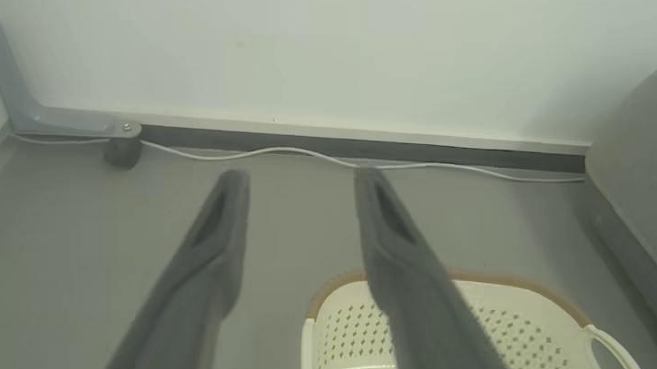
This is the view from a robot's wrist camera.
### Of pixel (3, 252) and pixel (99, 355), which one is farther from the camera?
pixel (3, 252)

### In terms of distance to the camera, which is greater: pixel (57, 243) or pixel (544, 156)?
pixel (544, 156)

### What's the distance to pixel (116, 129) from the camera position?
about 72 cm

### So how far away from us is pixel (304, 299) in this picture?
about 61 cm

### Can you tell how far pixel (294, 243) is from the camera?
about 68 cm

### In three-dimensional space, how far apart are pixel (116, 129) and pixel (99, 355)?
about 37 cm

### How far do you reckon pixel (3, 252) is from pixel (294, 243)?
about 41 cm

